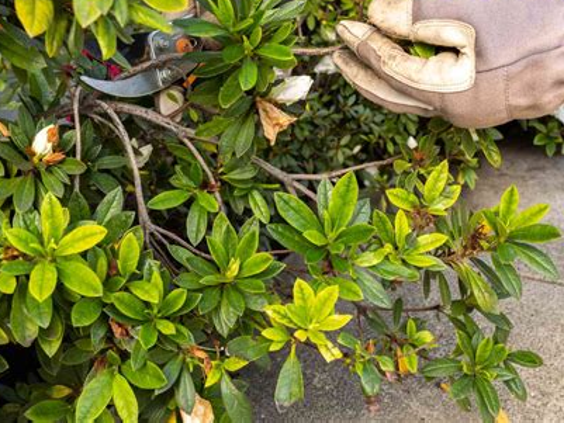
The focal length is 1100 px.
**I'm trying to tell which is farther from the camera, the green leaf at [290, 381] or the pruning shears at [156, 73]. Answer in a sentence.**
Measured from the camera, the farther of the green leaf at [290, 381] and the pruning shears at [156, 73] is the pruning shears.

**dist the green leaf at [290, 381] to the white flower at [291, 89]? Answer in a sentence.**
The white flower at [291, 89] lies at a distance from the green leaf at [290, 381] of about 23.1 cm.

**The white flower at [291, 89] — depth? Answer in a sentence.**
From the look of it, the white flower at [291, 89] is 87.4 cm from the camera.

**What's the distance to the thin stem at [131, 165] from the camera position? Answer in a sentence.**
The range from the camera to the thin stem at [131, 165] is 91.1 cm.

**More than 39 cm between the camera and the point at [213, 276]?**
yes

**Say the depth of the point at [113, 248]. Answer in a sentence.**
From the lens, the point at [113, 248] is about 79.7 cm away.

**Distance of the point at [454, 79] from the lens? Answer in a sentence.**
Looking through the camera, the point at [454, 79] is about 88.8 cm away.

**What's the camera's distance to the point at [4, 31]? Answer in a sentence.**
The scene depth at the point at [4, 31] is 79.7 cm.

